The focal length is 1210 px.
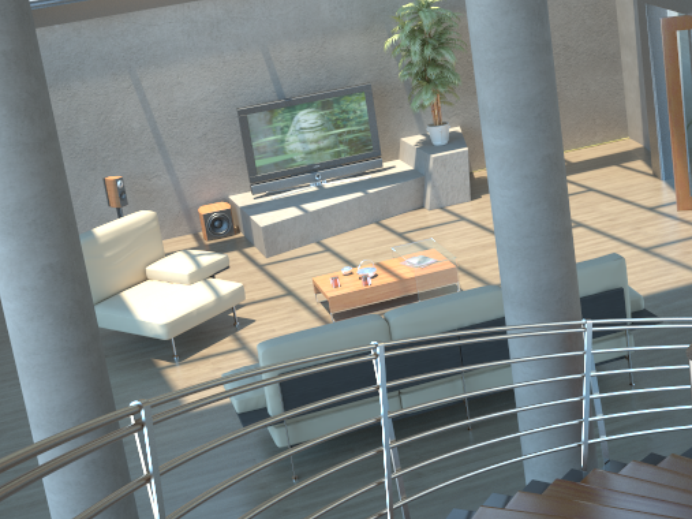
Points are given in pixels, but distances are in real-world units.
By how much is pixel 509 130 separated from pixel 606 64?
32.2ft

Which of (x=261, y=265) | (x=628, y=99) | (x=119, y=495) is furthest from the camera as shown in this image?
(x=628, y=99)

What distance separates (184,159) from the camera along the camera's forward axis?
13.9 meters

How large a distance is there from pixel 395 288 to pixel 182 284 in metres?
1.92

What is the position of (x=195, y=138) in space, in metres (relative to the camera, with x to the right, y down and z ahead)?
(-1.72, -1.39, 13.84)

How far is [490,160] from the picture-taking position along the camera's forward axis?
19.0ft

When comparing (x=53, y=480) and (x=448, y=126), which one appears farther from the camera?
(x=448, y=126)

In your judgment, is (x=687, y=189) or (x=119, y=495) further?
(x=687, y=189)

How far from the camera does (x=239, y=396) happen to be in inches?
322

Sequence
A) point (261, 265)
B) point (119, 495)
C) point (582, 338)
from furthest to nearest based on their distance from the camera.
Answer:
point (261, 265) > point (582, 338) > point (119, 495)

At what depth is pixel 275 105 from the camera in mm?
13562

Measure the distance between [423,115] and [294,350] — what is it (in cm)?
707

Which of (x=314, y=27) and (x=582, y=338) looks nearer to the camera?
(x=582, y=338)

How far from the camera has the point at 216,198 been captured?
14.1 m

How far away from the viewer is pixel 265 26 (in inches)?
540

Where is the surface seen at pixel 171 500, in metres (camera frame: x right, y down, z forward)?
(-1.14, 1.57, 8.11)

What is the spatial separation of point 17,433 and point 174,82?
17.4ft

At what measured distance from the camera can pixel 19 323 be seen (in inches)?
208

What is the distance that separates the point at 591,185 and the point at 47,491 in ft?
30.1

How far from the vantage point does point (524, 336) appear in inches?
215

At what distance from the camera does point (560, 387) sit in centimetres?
603

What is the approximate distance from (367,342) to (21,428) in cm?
317

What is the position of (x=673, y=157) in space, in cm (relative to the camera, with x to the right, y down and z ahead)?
(329, -102, 1203)
